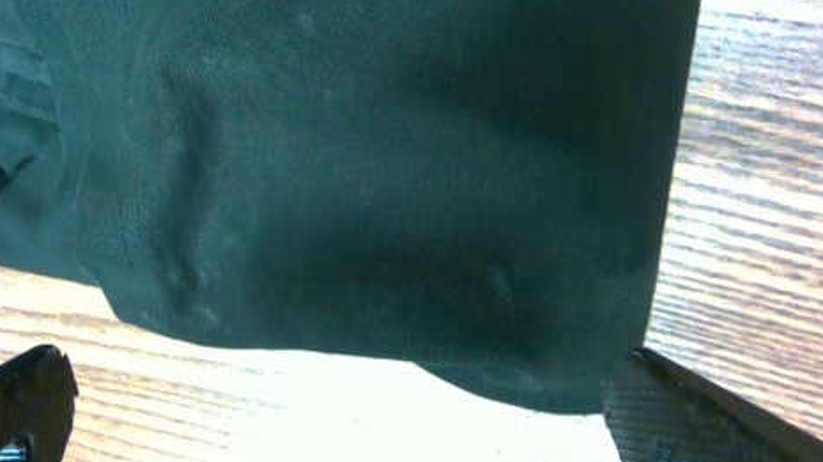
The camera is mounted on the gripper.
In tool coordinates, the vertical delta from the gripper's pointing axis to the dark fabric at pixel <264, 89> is 3.2 cm up.
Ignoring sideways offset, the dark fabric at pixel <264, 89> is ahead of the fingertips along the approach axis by 5.9 cm.
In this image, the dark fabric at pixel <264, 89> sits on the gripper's left.
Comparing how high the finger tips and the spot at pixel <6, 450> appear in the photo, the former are higher.
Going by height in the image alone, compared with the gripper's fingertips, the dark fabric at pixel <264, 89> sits higher.
